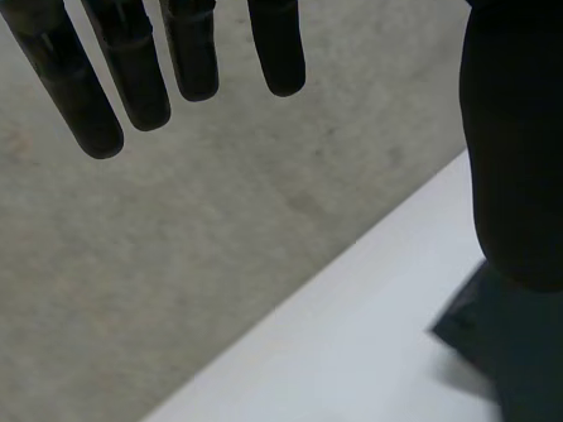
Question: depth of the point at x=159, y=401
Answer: Looks like 71.1 cm.

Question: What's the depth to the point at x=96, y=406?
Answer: Approximately 68.6 cm.

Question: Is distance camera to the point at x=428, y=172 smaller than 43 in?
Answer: yes

